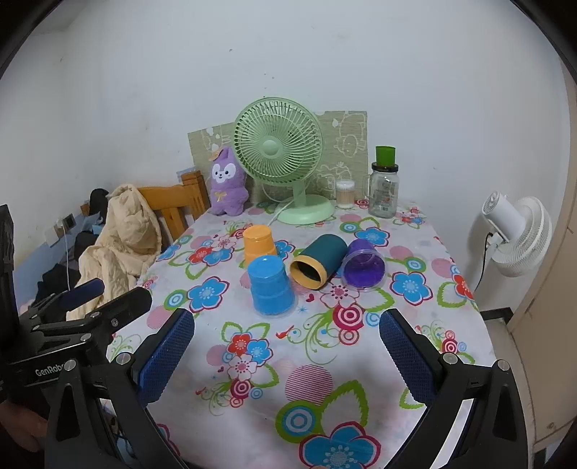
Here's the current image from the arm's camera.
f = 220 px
1. How much distance separates the camera from point (x=200, y=385)? (in inches) Digits only.
9.4
2. which of the purple cup located at (x=362, y=265) and point (x=126, y=148) does the camera see from farther away
point (x=126, y=148)
3. Say which is more distant from the camera: point (x=333, y=69) or point (x=202, y=98).
point (x=202, y=98)
4. Along the viewing direction, how far away is point (x=318, y=189)? (in inches) Digits only.
27.5
